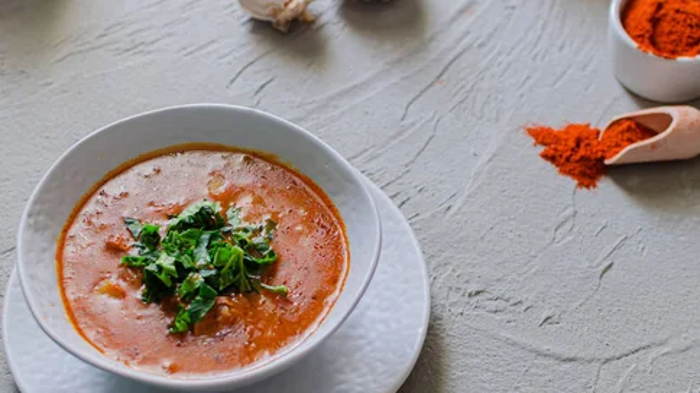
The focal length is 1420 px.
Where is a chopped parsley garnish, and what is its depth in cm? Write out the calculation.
Location: (201, 259)
Edges: (122, 265), (274, 250)
Span in pixels = √((274 − 122)² + (265 − 250)²) = 153 px
Actual span ≈ 6.5 cm
Distance from the camera = focal length × actual span ÷ span in pixels = 1420 × 6.5 ÷ 153 = 60.3 cm
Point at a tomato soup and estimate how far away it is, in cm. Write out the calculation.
Location: (230, 309)
Edges: (60, 278), (346, 243)
Span in pixels = √((346 − 60)² + (278 − 243)²) = 288 px
Actual span ≈ 12.5 cm
Distance from the camera = focal length × actual span ÷ span in pixels = 1420 × 12.5 ÷ 288 = 61.6 cm
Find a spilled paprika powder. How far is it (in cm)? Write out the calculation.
Location: (586, 148)
Edges: (540, 153), (655, 135)
Span in pixels = √((655 − 540)² + (153 − 135)²) = 116 px
Actual span ≈ 6.1 cm
Distance from the camera = focal length × actual span ÷ span in pixels = 1420 × 6.1 ÷ 116 = 74.7 cm
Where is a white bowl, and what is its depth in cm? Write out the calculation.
Location: (165, 136)
Edges: (18, 240), (373, 203)
Span in pixels = √((373 − 18)² + (240 − 203)²) = 357 px
Actual span ≈ 15.9 cm
Distance from the camera = focal length × actual span ÷ span in pixels = 1420 × 15.9 ÷ 357 = 63.2 cm
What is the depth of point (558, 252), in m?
0.704
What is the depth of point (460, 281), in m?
0.689
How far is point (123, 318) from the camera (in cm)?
59.4
